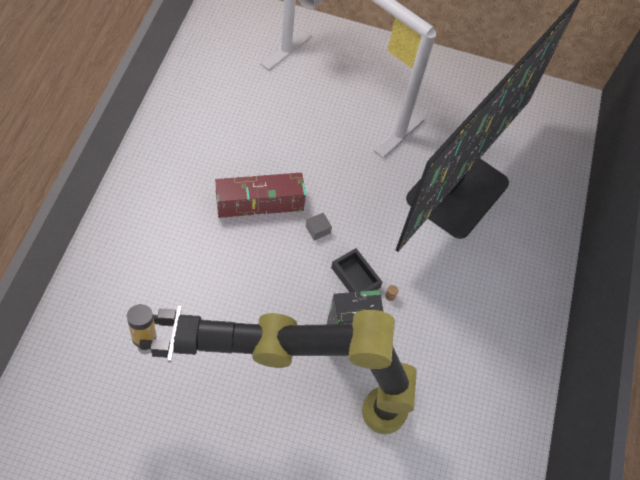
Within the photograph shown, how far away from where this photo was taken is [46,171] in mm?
2631

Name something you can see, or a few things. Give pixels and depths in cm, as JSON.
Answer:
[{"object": "bottle", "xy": [141, 325], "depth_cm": 135.8}, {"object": "monitor", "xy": [473, 145], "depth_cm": 166.3}]

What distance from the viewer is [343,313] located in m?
1.527

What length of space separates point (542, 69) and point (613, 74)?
1.067ft

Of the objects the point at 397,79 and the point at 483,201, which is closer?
the point at 483,201

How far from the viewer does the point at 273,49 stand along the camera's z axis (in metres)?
2.059

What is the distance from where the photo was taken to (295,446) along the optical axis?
1.580 m

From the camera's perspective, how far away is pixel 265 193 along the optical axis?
176.8 centimetres

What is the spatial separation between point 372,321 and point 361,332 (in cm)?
2.5

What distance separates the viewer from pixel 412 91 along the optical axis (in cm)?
179.1

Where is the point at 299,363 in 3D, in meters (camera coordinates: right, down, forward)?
(-0.042, 0.253, 1.662)

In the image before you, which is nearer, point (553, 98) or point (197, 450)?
point (197, 450)

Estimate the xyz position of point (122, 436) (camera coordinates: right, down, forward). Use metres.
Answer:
(-0.380, 0.378, 1.560)

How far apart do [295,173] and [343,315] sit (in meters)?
0.411

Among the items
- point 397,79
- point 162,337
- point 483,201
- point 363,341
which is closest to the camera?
point 363,341

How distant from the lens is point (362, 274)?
5.806ft

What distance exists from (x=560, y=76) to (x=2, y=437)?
1.560m

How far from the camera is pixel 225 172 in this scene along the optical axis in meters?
1.869
